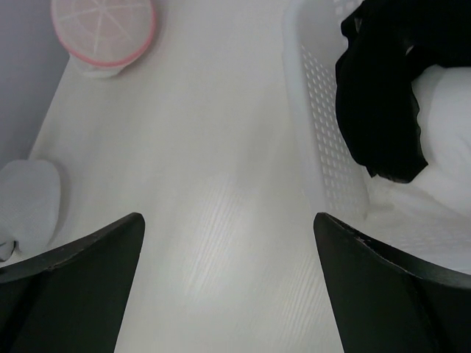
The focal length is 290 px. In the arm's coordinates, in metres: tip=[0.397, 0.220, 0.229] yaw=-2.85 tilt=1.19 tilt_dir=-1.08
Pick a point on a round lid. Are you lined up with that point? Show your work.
Round lid: pixel (107, 33)
Where the gripper would land, going straight down: (309, 239)
Gap right in the picture ≈ -0.282 m
Gap up in the picture ≈ 0.324 m
Picture right, in the arm's axes = (cos(yaw), sin(yaw)) = (cos(-2.85), sin(-2.85)) = (-0.958, -0.287)
Picture up, in the arm's axes = (-sin(yaw), cos(yaw)) = (0.287, -0.958)
Move = gap right × picture right + gap up × picture up = -0.282 × (-0.958, -0.287) + 0.324 × (0.287, -0.958) = (0.363, -0.229) m
Target = tip + move = (0.397, 0.220) + (0.363, -0.229) = (0.760, -0.009) m
Length of the move = √(0.363² + (-0.229)²) = 0.429 m
Lined up (within 0.02 m)? 0.429 ≥ 0.02, so no
